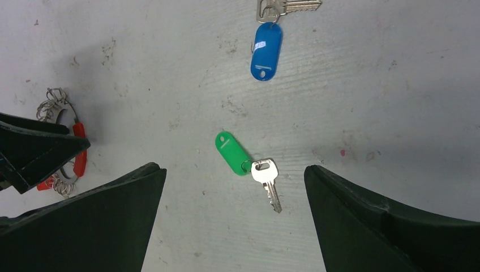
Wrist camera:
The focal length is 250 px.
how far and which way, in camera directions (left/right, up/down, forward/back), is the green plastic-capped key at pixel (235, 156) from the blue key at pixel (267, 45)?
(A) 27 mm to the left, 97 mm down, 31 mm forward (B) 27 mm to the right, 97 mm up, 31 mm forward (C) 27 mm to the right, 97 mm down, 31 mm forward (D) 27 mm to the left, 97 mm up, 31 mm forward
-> (A)
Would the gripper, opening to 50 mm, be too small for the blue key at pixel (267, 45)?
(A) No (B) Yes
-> (A)
